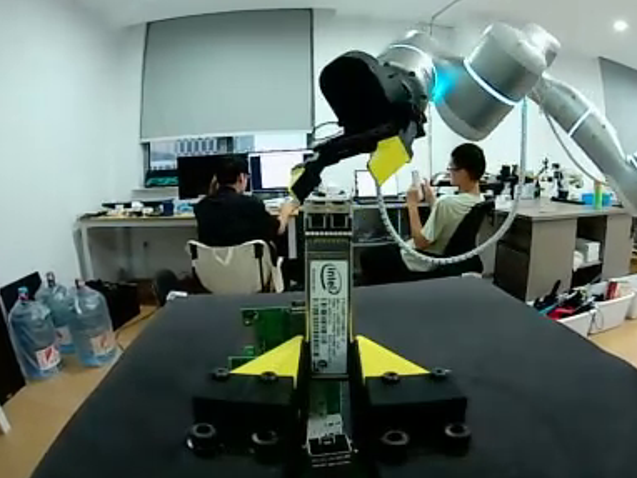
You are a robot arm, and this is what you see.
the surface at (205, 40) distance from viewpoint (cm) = 285.8
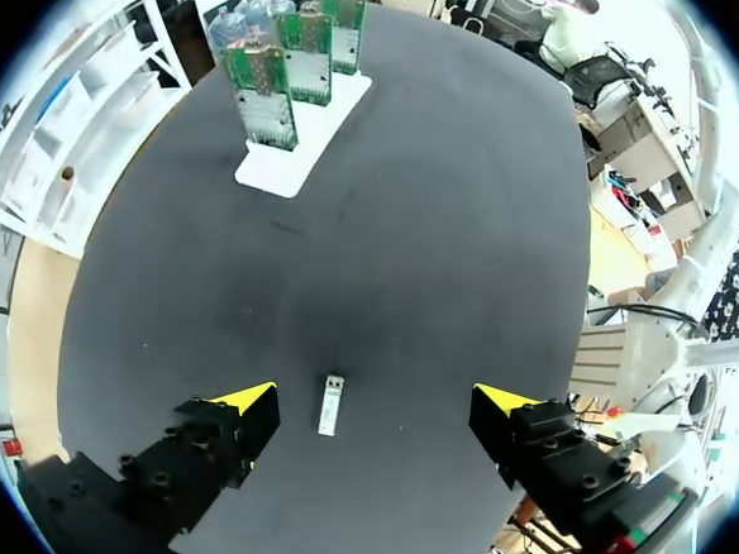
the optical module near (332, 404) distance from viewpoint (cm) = 21.0
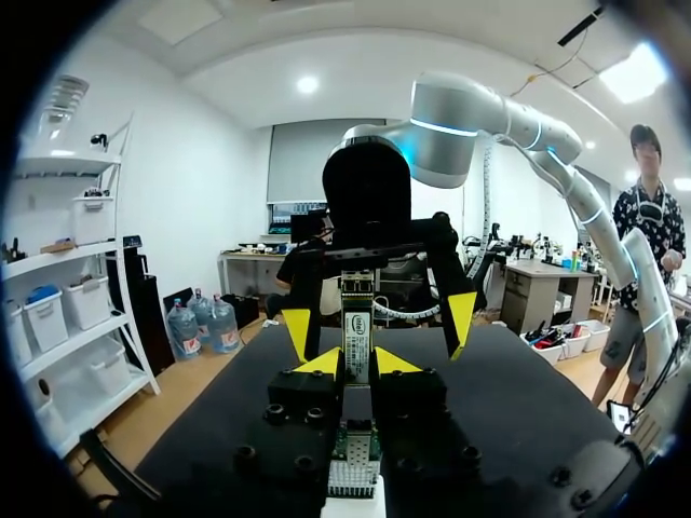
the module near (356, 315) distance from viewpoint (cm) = 9.8
